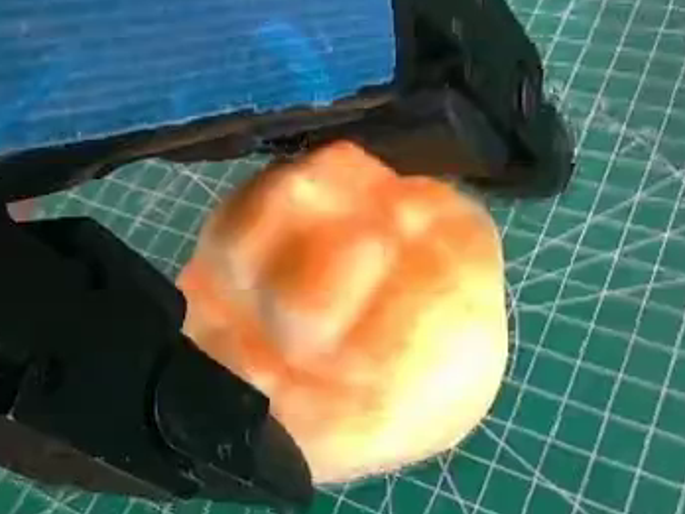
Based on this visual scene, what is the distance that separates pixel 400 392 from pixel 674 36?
5.42 inches

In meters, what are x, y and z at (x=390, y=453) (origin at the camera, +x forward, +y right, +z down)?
(0.155, 0.010, 0.039)

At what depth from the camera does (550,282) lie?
18.6 cm

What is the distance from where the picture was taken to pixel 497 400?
0.575 feet

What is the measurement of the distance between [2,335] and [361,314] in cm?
8.1

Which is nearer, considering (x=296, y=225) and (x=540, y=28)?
(x=296, y=225)

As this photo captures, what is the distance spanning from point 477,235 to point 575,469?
0.054 meters

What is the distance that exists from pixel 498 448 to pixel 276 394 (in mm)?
53

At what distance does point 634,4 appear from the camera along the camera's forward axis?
222 millimetres

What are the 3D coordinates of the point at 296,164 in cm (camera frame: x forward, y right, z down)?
(16.5, -1.0, -2.0)

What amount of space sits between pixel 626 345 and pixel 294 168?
0.278 feet

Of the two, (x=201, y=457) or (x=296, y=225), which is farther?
(x=296, y=225)

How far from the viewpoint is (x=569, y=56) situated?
0.220m

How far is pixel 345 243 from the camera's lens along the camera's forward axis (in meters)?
0.152

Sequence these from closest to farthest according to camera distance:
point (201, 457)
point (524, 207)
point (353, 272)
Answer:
1. point (201, 457)
2. point (353, 272)
3. point (524, 207)

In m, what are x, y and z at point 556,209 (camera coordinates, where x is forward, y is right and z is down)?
(0.196, 0.055, -0.012)

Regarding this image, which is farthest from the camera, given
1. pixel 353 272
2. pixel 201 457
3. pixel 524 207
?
pixel 524 207

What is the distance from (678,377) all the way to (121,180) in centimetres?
17.2

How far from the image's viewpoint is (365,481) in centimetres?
17.6

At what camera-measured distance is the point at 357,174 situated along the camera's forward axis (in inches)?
6.30

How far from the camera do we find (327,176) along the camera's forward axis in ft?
0.528

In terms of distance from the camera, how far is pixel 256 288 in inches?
6.14

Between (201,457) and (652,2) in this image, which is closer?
(201,457)
